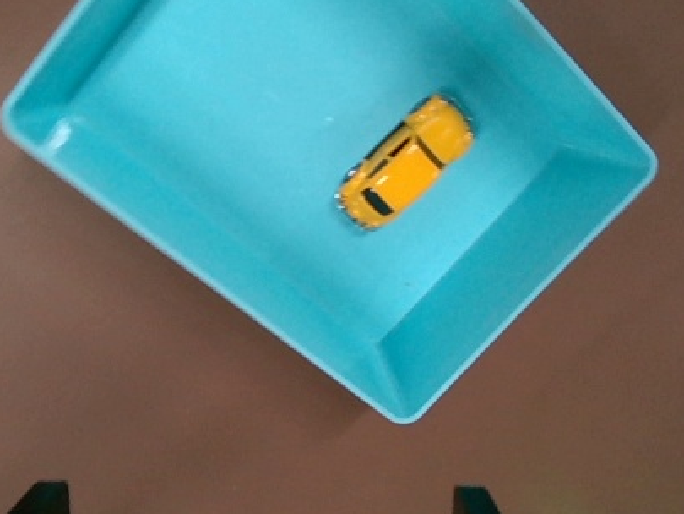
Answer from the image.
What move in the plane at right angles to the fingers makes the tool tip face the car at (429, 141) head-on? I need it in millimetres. 97 mm right, 110 mm up
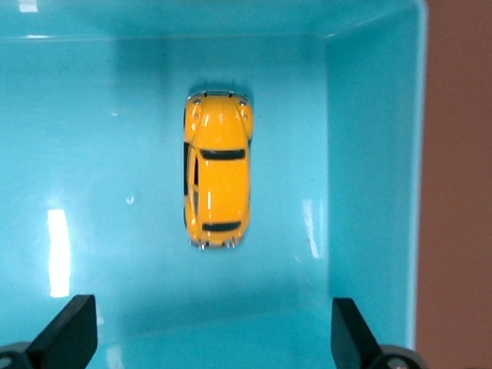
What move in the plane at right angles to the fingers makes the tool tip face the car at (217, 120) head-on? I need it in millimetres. 6 mm left, 74 mm up
